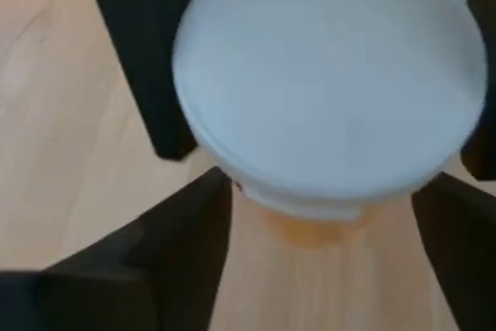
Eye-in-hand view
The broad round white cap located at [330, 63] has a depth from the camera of 2 inches.
